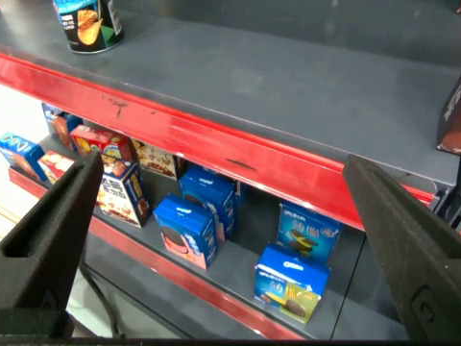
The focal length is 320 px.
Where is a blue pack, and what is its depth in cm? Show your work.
Position in the image: (291, 277)
Endpoints: (257, 267), (320, 297)
Size in the image = √((320 - 257)² + (297 - 267)²) = 70 px
True size ≈ 9.4 cm
Depth = focal length · true size / size in the image = 320 · 9.4 / 70 = 43.0 cm
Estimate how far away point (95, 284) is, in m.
0.944
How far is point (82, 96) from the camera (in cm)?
33.4
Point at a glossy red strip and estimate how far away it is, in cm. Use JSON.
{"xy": [167, 268], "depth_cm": 62.5}
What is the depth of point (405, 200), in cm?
9.5
